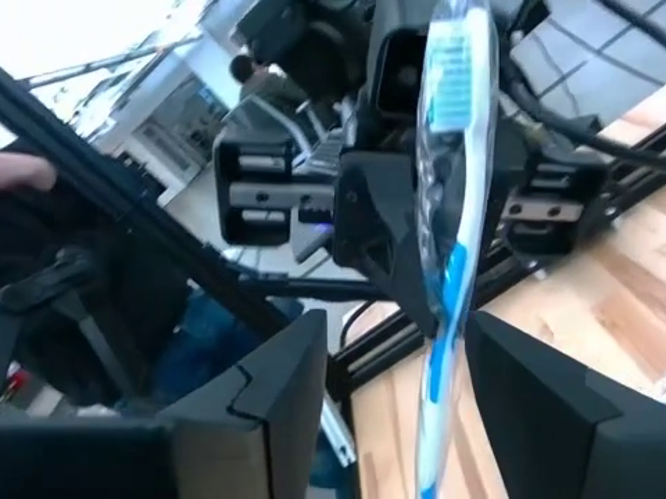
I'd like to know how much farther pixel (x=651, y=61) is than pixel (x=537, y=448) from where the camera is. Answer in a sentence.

The camera's distance to pixel (x=651, y=61) is greater than its distance to pixel (x=537, y=448) by 2.059m.

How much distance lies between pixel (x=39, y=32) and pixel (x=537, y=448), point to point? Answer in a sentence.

The segment joining pixel (x=39, y=32) and pixel (x=537, y=448) has a length of 4.459m.

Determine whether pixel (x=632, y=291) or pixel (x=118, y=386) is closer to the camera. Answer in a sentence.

Of pixel (x=632, y=291) and pixel (x=118, y=386), the camera is closer to pixel (x=632, y=291).

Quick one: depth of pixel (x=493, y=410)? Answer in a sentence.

The scene depth at pixel (x=493, y=410) is 0.087m.

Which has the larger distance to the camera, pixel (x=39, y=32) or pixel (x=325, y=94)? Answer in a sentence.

Between pixel (x=39, y=32) and pixel (x=325, y=94), the one lying at greater depth is pixel (x=39, y=32).

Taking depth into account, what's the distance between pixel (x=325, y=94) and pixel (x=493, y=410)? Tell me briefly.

Straight-line distance, pixel (x=325, y=94) to pixel (x=493, y=410): 0.213m.

